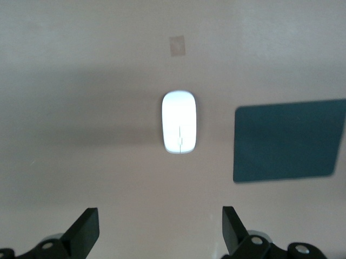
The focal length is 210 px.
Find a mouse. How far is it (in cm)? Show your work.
Pixel: (179, 121)
Endpoints: (179, 90), (179, 153)
Apparent size = 153 - 90 = 63 px
Real size ≈ 11.6 cm
Distance = focal length × real size / apparent size = 210 × 11.6 / 63 = 38.7 cm
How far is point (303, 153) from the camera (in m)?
0.411
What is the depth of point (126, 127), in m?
0.387
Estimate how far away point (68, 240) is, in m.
0.113
